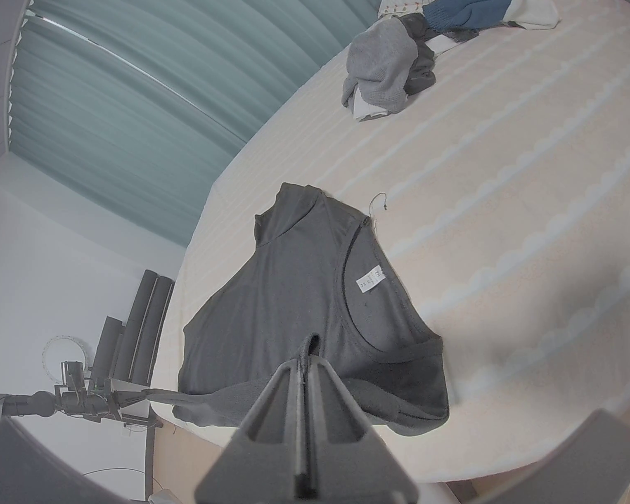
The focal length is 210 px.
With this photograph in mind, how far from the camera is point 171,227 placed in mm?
2219

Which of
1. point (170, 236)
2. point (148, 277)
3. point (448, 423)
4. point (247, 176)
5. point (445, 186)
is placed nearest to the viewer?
point (448, 423)

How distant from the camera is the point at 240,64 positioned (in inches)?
43.21

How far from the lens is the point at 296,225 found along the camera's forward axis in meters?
0.393

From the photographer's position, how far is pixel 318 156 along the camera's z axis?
1.527ft

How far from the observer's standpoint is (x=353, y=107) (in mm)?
436

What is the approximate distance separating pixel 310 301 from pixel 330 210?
0.448 ft

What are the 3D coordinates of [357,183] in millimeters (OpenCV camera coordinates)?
(70, -111, 334)

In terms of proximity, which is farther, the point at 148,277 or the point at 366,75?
the point at 148,277

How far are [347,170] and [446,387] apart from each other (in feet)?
1.129

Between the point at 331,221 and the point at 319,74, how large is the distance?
1.062 metres

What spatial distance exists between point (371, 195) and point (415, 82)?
248 mm

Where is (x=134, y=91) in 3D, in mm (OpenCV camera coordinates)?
(-1361, -1240, 1047)

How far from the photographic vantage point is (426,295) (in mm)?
196

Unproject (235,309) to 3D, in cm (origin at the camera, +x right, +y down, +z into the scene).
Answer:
(-16.2, 11.9, 41.7)

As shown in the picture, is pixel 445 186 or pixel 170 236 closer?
pixel 445 186

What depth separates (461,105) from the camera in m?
0.245

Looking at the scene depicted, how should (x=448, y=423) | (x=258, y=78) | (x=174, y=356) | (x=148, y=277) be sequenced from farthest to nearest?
(x=148, y=277), (x=258, y=78), (x=174, y=356), (x=448, y=423)

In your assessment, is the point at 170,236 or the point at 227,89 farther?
the point at 170,236

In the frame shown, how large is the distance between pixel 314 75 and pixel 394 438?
1.402 metres

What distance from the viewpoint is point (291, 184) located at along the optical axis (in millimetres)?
476

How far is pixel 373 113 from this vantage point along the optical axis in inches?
14.43

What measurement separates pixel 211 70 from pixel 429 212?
170.1 centimetres
